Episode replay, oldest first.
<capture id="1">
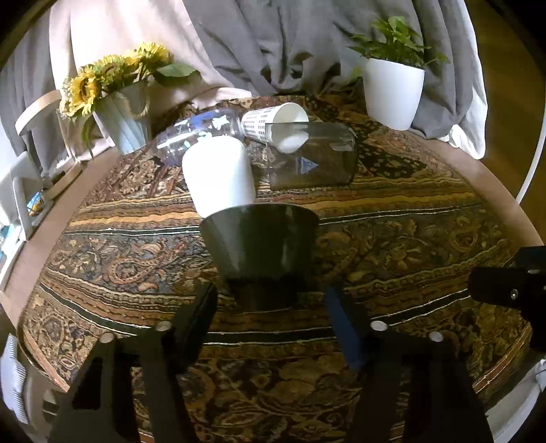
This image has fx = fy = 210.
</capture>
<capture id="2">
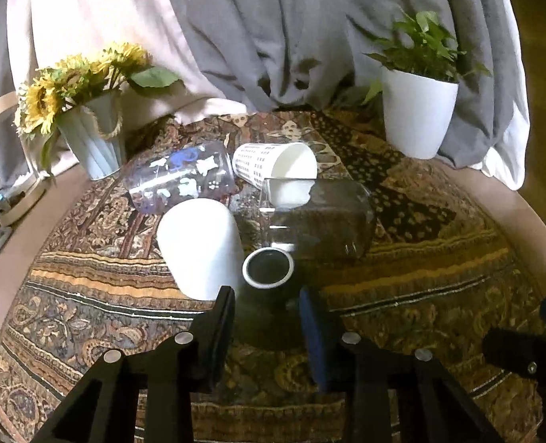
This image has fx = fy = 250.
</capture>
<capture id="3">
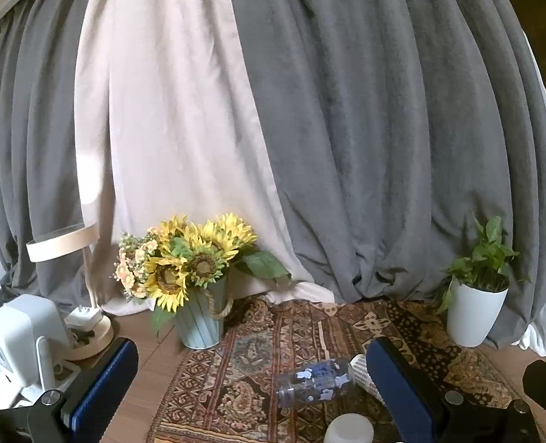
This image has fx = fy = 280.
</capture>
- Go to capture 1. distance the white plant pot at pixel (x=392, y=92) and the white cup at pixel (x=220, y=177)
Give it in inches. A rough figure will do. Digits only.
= 15
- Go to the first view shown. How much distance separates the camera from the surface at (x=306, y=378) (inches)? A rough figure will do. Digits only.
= 4
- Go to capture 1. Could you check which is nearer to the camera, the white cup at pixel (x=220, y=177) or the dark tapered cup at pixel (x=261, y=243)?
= dark tapered cup
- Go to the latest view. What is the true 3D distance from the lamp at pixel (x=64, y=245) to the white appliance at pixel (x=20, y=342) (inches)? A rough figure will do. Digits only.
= 8
